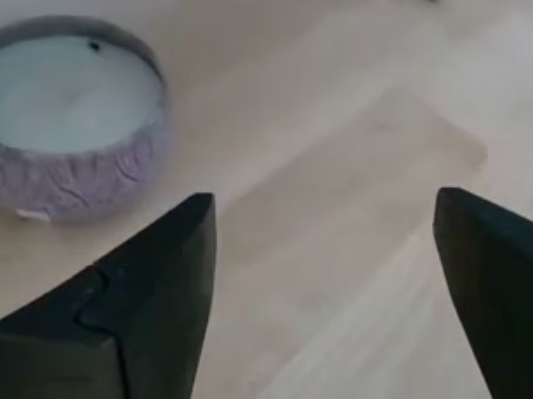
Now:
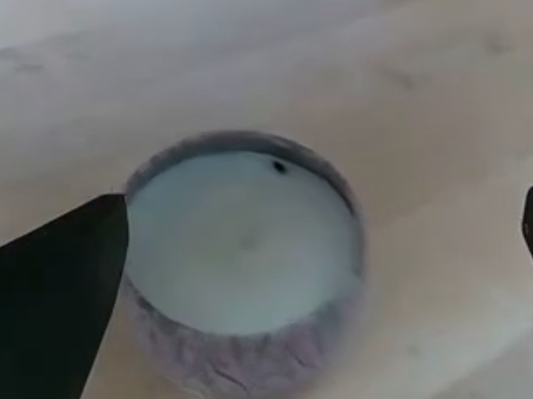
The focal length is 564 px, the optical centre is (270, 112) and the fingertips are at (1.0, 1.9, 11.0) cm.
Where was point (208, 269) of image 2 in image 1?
[42, 117]
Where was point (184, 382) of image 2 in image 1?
[31, 206]
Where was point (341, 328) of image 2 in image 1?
[154, 155]
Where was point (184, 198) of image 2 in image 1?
[15, 71]
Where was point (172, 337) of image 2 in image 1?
[18, 162]
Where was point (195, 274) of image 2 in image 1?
[30, 122]
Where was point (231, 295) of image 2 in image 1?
[63, 132]
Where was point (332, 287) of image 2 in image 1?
[144, 119]
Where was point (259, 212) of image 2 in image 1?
[79, 77]
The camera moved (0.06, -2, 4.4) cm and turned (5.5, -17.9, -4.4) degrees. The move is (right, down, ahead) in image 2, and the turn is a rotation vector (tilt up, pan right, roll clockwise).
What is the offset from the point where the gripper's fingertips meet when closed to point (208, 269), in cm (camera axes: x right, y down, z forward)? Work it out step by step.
Same point in image 1: (42, 117)
Lens distortion: small
Without the rotation = (42, 117) rotated by (-5.5, 17.9, 4.4) degrees = (227, 160)
Parallax in y = 160 - 269 = -109 px
Pixels from centre = 160 - 112 = 48 px
Depth = (focal length · move down - pixels from centre · move ahead) / parallax = (564 · (-2) - 48 · 4.4) / (-109) = (-1128 - 211.2) / (-109) = -1339.2 / (-109) = 12.3 cm
Right of the camera = (x - centre x) · depth / focal length = (208 - 270) · 12.3 / 564 = -1.4 cm
Down from the camera = (y - centre y) · depth / focal length = (269 - 112) · 12.3 / 564 = 3.4 cm
From the fingertips = (right, down, depth) - fingertips = (-1.4, 3.4, 12.3) - (1.0, 1.9, 11.0) = (-2.4, 1.5, 1.3) cm
Would the fingertips close on that exact spot? no
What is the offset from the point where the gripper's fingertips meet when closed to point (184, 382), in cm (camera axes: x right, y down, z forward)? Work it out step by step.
Same point in image 1: (31, 206)
Lens distortion: small
Without the rotation = (31, 206) rotated by (-5.5, 17.9, 4.4) degrees = (210, 242)
Parallax in y = 242 - 382 = -140 px
Pixels from centre = 242 - 112 = 130 px
Depth = (focal length · move down - pixels from centre · move ahead) / parallax = (564 · (-2) - 130 · 4.4) / (-140) = (-1128 - 572) / (-140) = -1700 / (-140) = 12.1 cm
Right of the camera = (x - centre x) · depth / focal length = (184 - 270) · 12.1 / 564 = -1.8 cm
Down from the camera = (y - centre y) · depth / focal length = (382 - 112) · 12.1 / 564 = 5.8 cm
From the fingertips = (right, down, depth) - fingertips = (-1.8, 5.8, 12.1) - (1.0, 1.9, 11.0) = (-2.8, 3.9, 1.1) cm
Would the fingertips close on that exact spot? no
